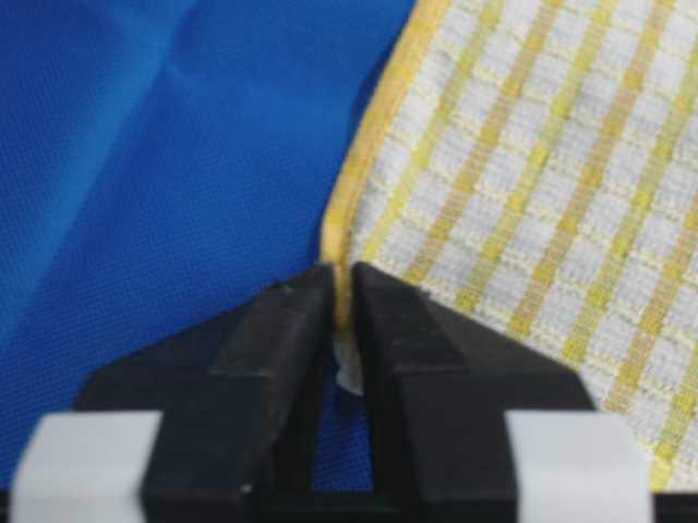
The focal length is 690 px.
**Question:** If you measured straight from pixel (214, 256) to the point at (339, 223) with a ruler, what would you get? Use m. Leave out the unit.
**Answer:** 0.031

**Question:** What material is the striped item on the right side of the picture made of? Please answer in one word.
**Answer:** Fabric

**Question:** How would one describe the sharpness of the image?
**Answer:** The image is somewhat soft, with slight blur and a lack of crisp detail.

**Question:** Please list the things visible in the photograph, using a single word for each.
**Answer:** Cloth, gripper

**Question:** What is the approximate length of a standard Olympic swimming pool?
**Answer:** 50 metres

